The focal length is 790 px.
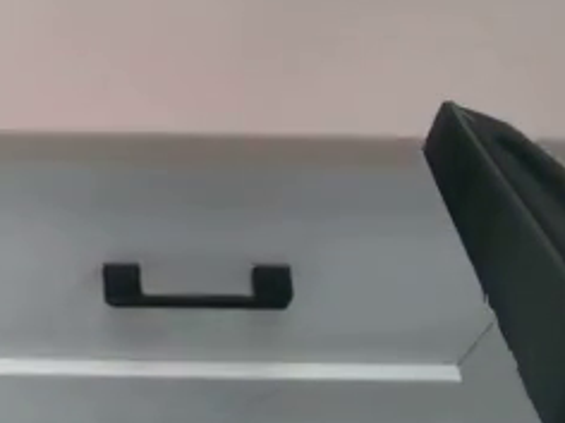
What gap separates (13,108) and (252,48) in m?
0.113

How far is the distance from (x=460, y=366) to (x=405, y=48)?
0.268 meters

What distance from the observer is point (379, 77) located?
14.17 inches

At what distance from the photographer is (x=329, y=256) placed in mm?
429

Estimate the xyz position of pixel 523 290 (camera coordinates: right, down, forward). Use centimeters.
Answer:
(3.0, 1.0, 11.2)

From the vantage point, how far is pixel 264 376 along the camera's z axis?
52.8 centimetres

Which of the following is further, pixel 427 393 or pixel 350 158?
pixel 427 393

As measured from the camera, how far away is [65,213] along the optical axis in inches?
14.37

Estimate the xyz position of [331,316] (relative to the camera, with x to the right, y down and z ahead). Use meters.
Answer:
(0.026, 0.062, 0.485)

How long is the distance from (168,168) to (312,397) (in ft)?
0.955

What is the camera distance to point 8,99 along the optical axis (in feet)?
1.002

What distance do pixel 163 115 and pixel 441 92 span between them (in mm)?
124

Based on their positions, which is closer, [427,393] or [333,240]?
[333,240]

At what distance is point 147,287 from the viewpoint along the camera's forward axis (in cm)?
42.9

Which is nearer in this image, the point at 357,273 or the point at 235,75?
the point at 235,75

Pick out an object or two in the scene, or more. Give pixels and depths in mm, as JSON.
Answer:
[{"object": "drawers", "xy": [41, 244], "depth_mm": 383}]

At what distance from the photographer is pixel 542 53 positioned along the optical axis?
0.395 meters

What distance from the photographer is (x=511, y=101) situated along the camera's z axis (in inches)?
14.44
